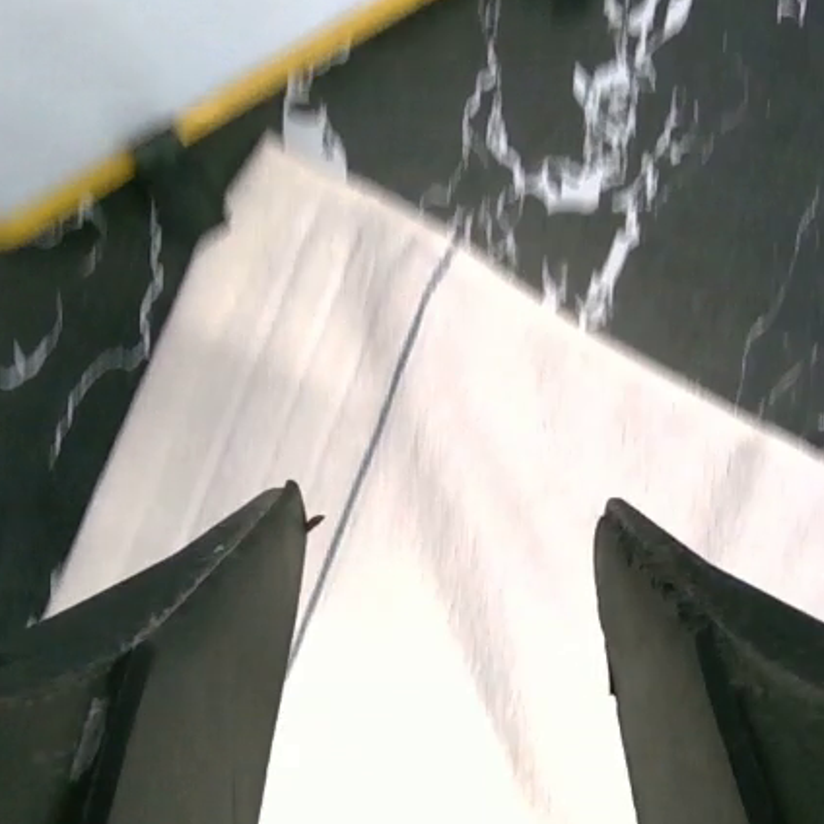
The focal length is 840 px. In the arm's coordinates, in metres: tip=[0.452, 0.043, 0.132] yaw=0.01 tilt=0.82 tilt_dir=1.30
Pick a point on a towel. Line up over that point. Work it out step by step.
Towel: pixel (370, 374)
Going straight down, the gripper lands at: (347, 439)
Offset right in the picture ≈ 0.007 m
Offset up in the picture ≈ 0.020 m
Picture right, in the arm's axes = (cos(yaw), sin(yaw)) = (cos(0.01), sin(0.01)) = (1.000, 0.010)
Picture up, in the arm's axes = (-sin(yaw), cos(yaw)) = (-0.010, 1.000)
Move = offset right · picture right + offset up · picture up = 0.007 · (1.000, 0.010) + 0.020 · (-0.010, 1.000) = (0.007, 0.020) m
Goal = tip + move = (0.452, 0.043) + (0.007, 0.020) = (0.459, 0.063) m
Distance to move = √(0.007² + 0.020²) = 0.021 m
Lined up to begin with (within 0.02 m)? 0.021 ≥ 0.02, so no
